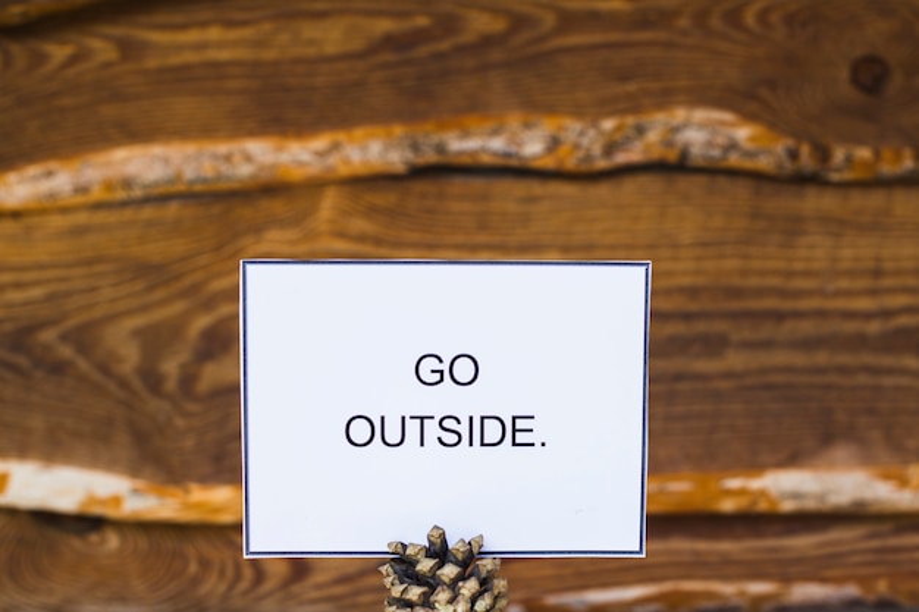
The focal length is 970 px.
Query: In this picture, how far from the camera is the spot at pixel (444, 62)?
Result: roughly 32.1 cm
Query: From where this photo was taken, how far away is the white card?
Result: roughly 30.9 cm
Query: Depth reading at the spot at pixel (557, 109)?
Result: roughly 31.9 cm
Query: In this picture, how far from the camera is the spot at pixel (545, 129)?
Result: roughly 31.9 cm
Query: The spot at pixel (648, 166) — depth?
Result: roughly 32.4 cm
